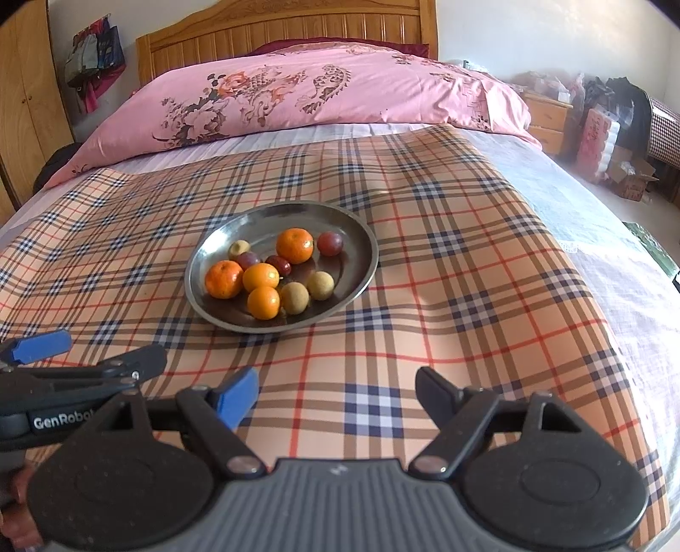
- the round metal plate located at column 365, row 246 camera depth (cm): 34.4
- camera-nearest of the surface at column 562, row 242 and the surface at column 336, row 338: surface at column 336, row 338
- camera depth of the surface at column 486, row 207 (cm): 36.4
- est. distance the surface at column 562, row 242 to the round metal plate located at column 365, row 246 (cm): 30.8
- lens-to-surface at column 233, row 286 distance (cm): 30.9
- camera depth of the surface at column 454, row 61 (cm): 151.8
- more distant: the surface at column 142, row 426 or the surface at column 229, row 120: surface at column 229, row 120
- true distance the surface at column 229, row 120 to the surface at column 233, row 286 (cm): 68.1
